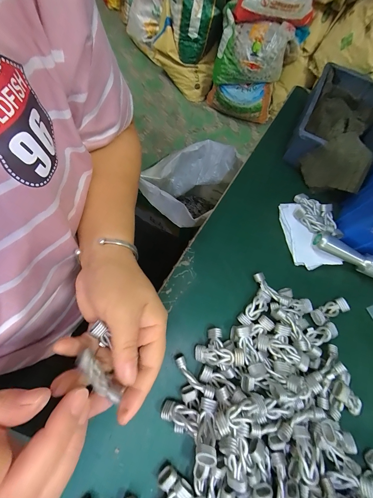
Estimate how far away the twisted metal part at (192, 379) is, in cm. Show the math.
Opposite edges: (175, 358), (213, 398)
Physical size ≈ 5.2 cm
Size in pixels = √((213 - 175)² + (398 - 358)²) = 55 px
Focal length ≈ 230 px
Depth = focal length · physical size / size in pixels = 230 · 5.2 / 55 = 21.7 cm
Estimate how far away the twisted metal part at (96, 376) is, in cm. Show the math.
Opposite edges: (78, 354), (119, 403)
Physical size ≈ 4.7 cm
Size in pixels = √((119 - 78)² + (403 - 354)²) = 64 px
Depth = focal length · physical size / size in pixels = 230 · 4.7 / 64 = 16.9 cm
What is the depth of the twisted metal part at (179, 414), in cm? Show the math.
Opposite edges: (161, 408), (197, 424)
Physical size ≈ 3.5 cm
Size in pixels = √((197 - 161)² + (424 - 408)²) = 39 px
Depth = focal length · physical size / size in pixels = 230 · 3.5 / 39 = 20.6 cm
